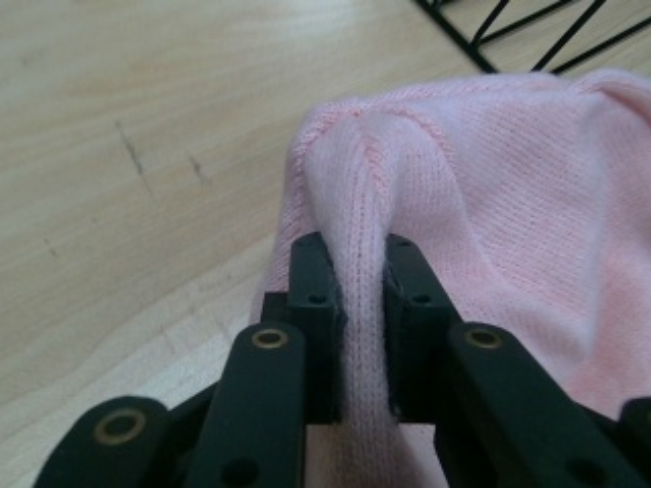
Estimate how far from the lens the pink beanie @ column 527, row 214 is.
Roughly 15.5 cm from the viewpoint.
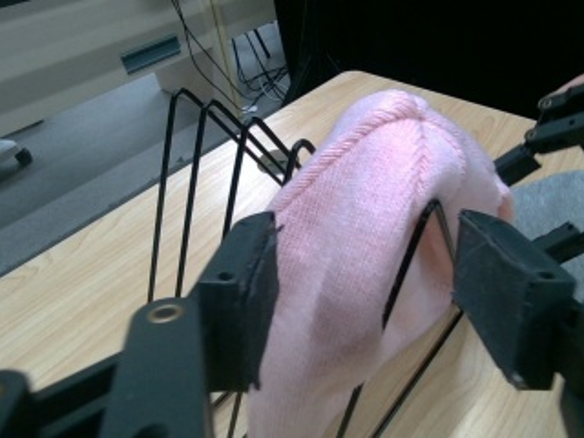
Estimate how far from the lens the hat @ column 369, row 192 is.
Roughly 13.0 cm from the viewpoint.
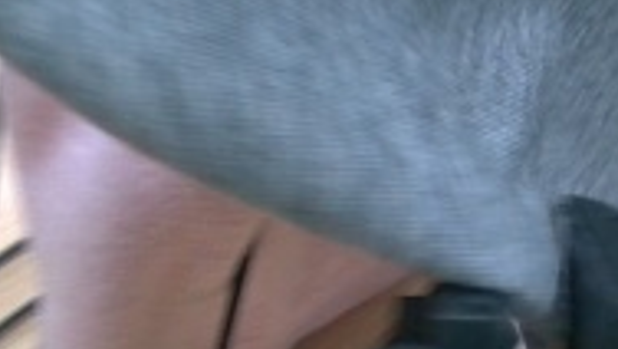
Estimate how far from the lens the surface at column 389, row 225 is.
Roughly 8.9 cm from the viewpoint.
